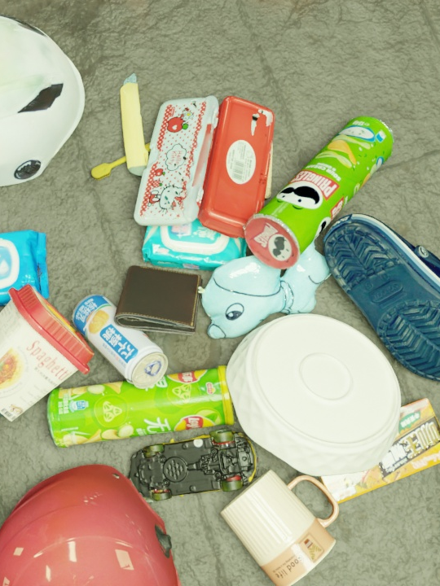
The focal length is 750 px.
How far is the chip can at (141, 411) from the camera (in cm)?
88.8
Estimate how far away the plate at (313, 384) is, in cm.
84.8
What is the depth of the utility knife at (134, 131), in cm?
98.1
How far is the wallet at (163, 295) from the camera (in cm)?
90.2
